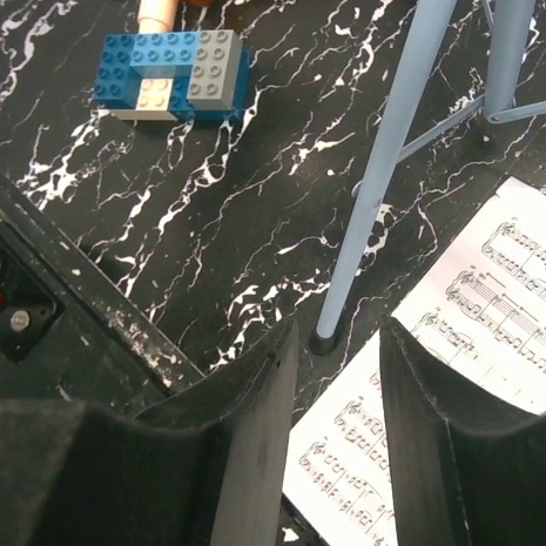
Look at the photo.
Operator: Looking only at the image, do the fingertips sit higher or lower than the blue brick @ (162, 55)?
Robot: Lower
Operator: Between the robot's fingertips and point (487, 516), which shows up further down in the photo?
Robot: Point (487, 516)
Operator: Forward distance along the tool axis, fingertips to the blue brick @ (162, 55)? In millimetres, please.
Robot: 316 mm
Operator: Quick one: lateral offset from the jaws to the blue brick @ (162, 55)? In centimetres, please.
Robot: Left 15.5 cm
